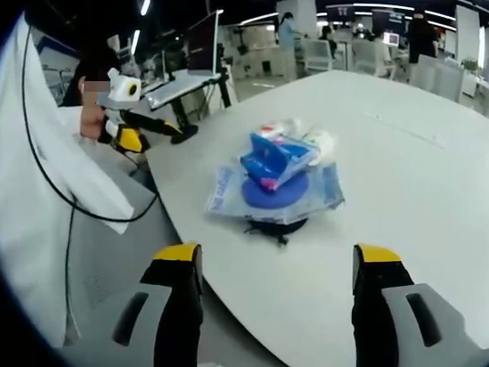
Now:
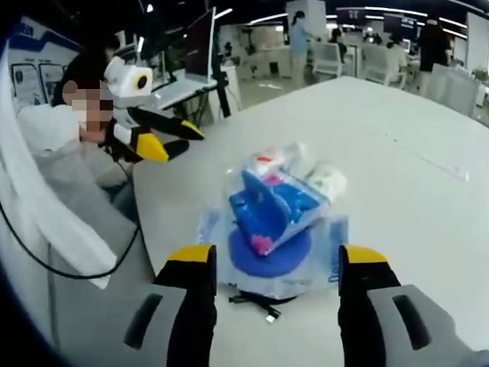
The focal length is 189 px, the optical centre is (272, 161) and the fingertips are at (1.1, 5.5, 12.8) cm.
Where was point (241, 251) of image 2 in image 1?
[253, 192]
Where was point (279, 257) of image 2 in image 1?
[284, 192]
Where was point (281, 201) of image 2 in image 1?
[284, 151]
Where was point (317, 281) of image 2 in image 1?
[315, 203]
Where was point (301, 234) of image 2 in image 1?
[300, 174]
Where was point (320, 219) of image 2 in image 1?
[314, 166]
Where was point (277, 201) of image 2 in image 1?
[280, 151]
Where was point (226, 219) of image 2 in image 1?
[239, 173]
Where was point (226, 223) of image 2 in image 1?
[239, 175]
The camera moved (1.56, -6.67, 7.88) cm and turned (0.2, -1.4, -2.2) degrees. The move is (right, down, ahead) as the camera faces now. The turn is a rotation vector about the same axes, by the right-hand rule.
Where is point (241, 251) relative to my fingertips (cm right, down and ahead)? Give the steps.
Same point in image 1: (253, 192)
Lens distortion: too large to triangulate
Depth ≈ 22.3 cm
Right of the camera ≈ -4.0 cm
Down from the camera ≈ 11.7 cm
From the fingertips = (right, down, depth) − fingertips = (-4.0, 11.7, 22.3) − (1.1, 5.5, 12.8) = (-5.1, 6.2, 9.5) cm
Between the fingers? no
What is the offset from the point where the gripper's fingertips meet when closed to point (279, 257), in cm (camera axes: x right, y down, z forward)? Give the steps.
Same point in image 1: (284, 192)
Lens distortion: too large to triangulate
Depth ≈ 20.6 cm
Right of the camera ≈ 0.8 cm
Down from the camera ≈ 11.5 cm
From the fingertips = (right, down, depth) − fingertips = (0.8, 11.5, 20.6) − (1.1, 5.5, 12.8) = (-0.3, 6.0, 7.8) cm
Between the fingers? no
